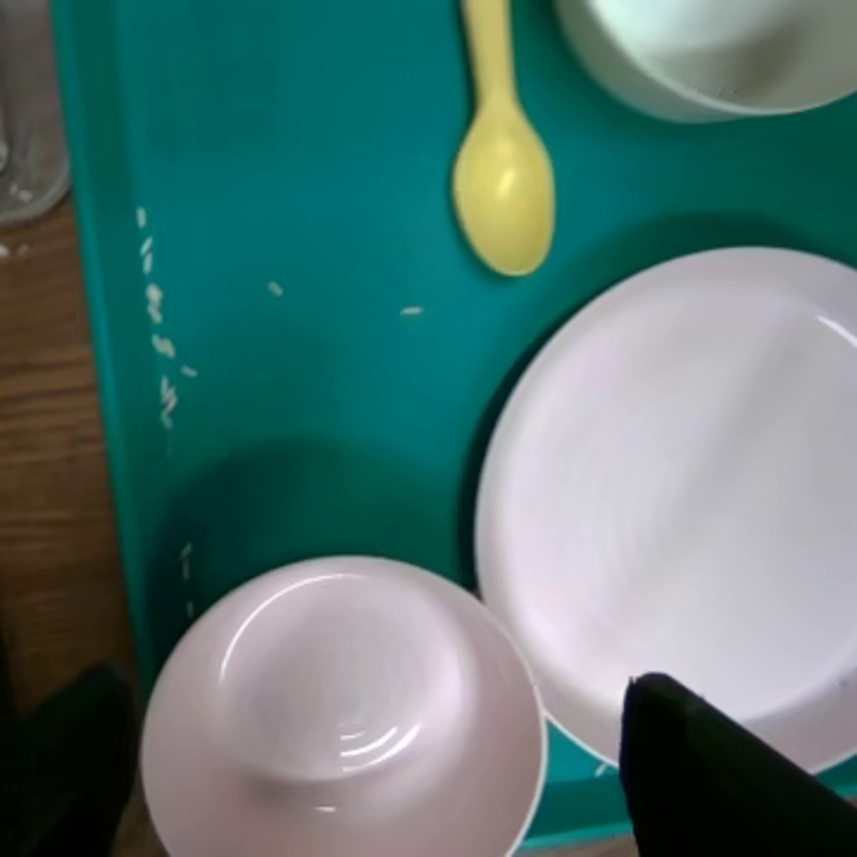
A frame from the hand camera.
**Question:** Is the teal tray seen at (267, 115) within 4.6 cm of the gripper's line of approach? Write 1 for yes and 0 for no.
**Answer:** 0

**Question:** The yellow spoon is the target. How far do I shift sideways and vertically to align, in centimetres?
**Answer:** 4.1 right; 3.4 up

**Question:** How far forward must the end effector still travel before its fingertips draw even with the yellow spoon, in centimetres?
**Answer:** 19.5

**Question:** Which side of the fingers is the large round white plate seen at (739, 503) on, and how far over, in centimetres?
**Answer:** 13.0 right

**Question:** How far is the small white bowl seen at (346, 724) from the tool's pointing line, up or down, in the wrist camera image, in centimetres?
**Answer:** 13.3 down

**Question:** Left or right of the claw is the small white bowl seen at (346, 724)?
**Answer:** left

**Question:** From the fingertips, how far forward (along the gripper axis) is the teal tray, in centimetres?
**Answer:** 20.8

**Question:** In this picture, how far from the camera is the large round white plate seen at (739, 503), in centimetres?
**Answer:** 28.0

